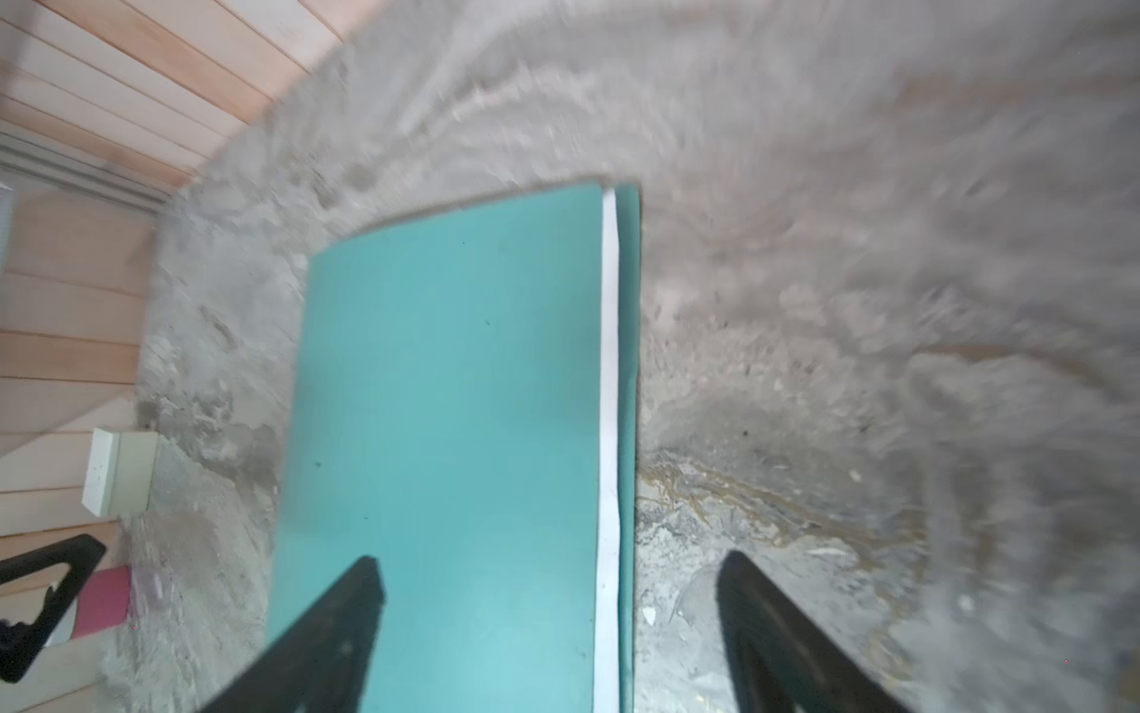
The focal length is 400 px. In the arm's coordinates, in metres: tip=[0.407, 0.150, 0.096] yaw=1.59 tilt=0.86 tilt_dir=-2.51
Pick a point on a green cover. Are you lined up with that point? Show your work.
Green cover: pixel (441, 469)
Spot straight below the gripper: (644, 521)
Offset right in the picture ≈ -0.110 m
Offset up in the picture ≈ 0.015 m
Picture right, in the arm's axes = (cos(yaw), sin(yaw)) = (cos(1.59), sin(1.59)) = (-0.019, 1.000)
Picture up, in the arm's axes = (-sin(yaw), cos(yaw)) = (-1.000, -0.019)
Move = offset right × picture right + offset up × picture up = -0.110 × (-0.019, 1.000) + 0.015 × (-1.000, -0.019) = (-0.013, -0.110) m
Goal = tip + move = (0.407, 0.150) + (-0.013, -0.110) = (0.394, 0.040) m
Length of the move = √((-0.013)² + (-0.110)²) = 0.111 m
Lined up (within 0.02 m)? 0.111 ≥ 0.02, so no
